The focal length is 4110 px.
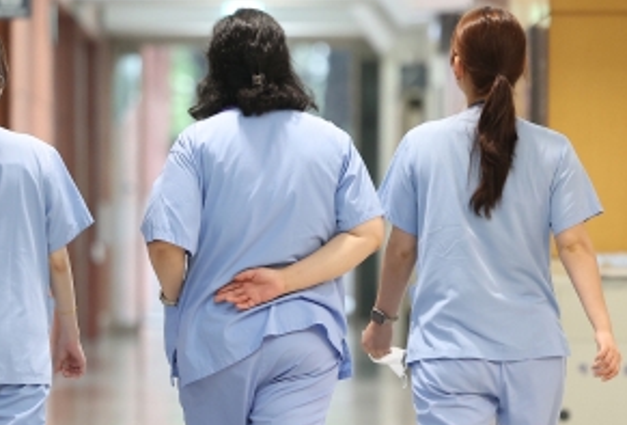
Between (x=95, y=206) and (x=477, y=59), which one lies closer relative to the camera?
(x=477, y=59)

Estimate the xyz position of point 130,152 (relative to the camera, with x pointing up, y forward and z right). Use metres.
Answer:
(0.70, 47.58, -2.12)

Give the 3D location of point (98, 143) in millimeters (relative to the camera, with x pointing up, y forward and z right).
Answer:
(667, 39716, -2085)

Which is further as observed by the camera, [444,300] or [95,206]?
[95,206]

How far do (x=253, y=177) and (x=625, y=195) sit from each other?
28.7 ft

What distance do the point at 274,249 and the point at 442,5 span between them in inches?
859

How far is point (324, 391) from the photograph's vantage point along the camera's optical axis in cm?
944

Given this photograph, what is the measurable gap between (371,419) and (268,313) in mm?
14171

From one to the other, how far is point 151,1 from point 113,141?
7.16 metres

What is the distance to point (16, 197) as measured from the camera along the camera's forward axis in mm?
9705

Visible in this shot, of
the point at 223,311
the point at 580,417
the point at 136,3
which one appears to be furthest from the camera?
the point at 136,3

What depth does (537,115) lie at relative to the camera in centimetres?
1876

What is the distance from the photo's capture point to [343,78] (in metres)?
49.5

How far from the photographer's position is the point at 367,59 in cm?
4416

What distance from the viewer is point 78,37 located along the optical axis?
37.0 m

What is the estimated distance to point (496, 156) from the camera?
31.5ft

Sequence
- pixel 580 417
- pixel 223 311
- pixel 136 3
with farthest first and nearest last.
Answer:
pixel 136 3 > pixel 580 417 > pixel 223 311

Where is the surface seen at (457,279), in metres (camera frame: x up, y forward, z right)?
(-0.16, 9.60, 0.34)

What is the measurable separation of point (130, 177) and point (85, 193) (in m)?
10.6

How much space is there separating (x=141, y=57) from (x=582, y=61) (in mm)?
30223

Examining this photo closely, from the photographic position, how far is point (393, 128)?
39370 millimetres

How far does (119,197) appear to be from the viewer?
43.8 meters

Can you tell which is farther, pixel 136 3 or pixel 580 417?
pixel 136 3
